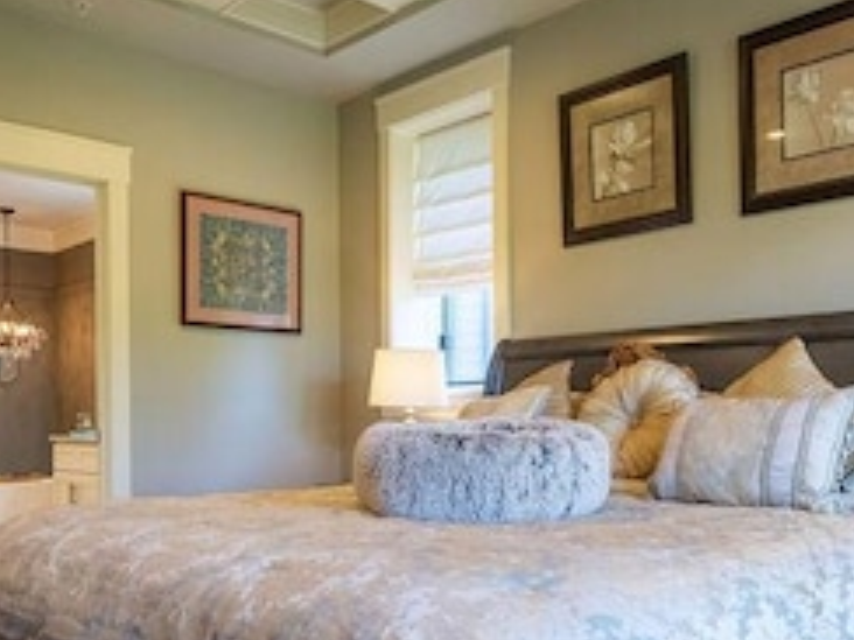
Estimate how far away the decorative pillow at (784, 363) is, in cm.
298.4
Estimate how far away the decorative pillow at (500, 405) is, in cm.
340.6
